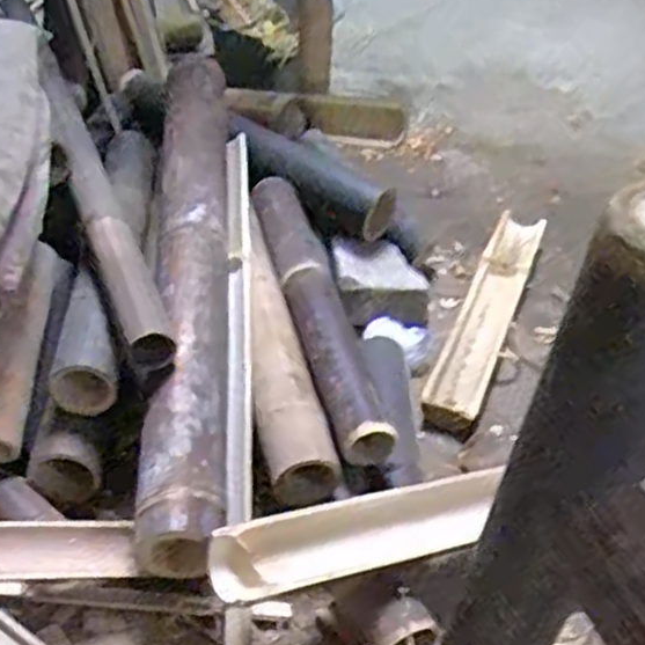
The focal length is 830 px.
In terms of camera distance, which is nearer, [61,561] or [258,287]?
[61,561]

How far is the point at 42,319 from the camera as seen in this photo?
83.8cm

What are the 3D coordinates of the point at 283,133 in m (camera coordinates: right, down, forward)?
(-0.061, -0.272, 1.245)

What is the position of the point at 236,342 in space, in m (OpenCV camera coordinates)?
(-0.090, 0.021, 0.864)

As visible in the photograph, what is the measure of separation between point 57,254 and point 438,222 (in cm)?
62.2

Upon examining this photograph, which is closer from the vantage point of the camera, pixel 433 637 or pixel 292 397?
pixel 433 637

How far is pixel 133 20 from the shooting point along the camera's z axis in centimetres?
142.6

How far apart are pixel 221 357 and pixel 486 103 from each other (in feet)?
3.41

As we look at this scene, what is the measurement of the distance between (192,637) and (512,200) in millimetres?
950

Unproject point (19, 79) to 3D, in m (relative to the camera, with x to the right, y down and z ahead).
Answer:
(-0.320, -0.254, 0.873)

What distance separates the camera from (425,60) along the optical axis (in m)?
1.76

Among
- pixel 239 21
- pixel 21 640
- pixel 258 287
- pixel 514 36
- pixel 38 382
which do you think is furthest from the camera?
pixel 514 36

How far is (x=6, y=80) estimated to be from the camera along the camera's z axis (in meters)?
0.88

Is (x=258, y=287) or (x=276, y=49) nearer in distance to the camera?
(x=258, y=287)

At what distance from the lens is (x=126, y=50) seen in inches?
56.22

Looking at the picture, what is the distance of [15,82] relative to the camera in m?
0.88

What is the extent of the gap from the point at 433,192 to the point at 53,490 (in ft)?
2.70

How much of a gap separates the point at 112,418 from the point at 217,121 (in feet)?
1.54

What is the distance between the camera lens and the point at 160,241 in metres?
0.98

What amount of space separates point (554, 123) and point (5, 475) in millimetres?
1233

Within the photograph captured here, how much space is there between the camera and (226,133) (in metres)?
1.11

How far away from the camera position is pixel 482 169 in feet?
4.87

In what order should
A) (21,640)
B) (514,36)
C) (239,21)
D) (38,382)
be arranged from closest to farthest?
1. (21,640)
2. (38,382)
3. (239,21)
4. (514,36)
